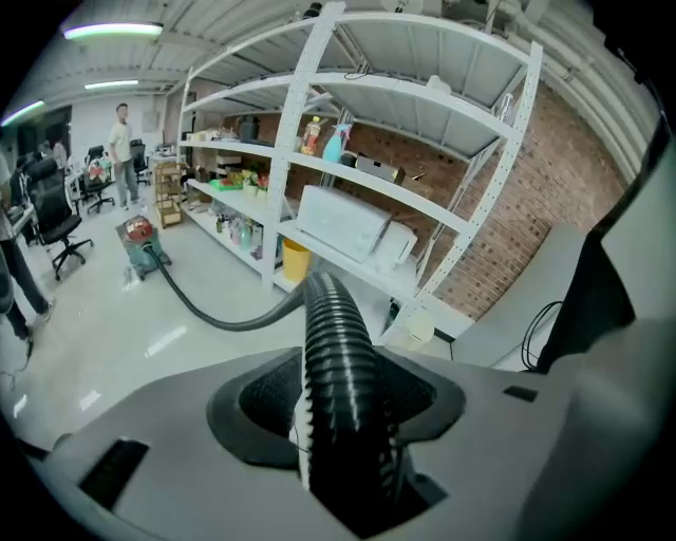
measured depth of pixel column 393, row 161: 43 inches
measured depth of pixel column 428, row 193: 33 inches
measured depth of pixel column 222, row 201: 45 inches
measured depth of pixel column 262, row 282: 53 inches
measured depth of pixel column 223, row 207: 68 inches
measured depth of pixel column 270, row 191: 35 inches
